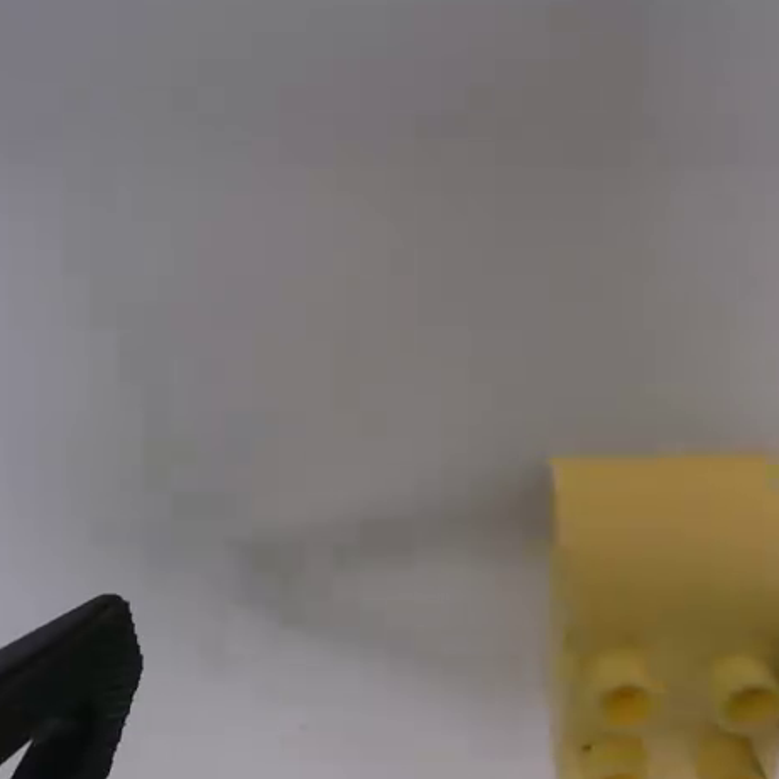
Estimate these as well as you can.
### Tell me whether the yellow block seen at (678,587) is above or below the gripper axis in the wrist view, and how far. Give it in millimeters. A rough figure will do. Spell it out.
fourteen millimetres up

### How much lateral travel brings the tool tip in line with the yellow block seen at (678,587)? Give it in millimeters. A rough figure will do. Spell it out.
twenty-eight millimetres right

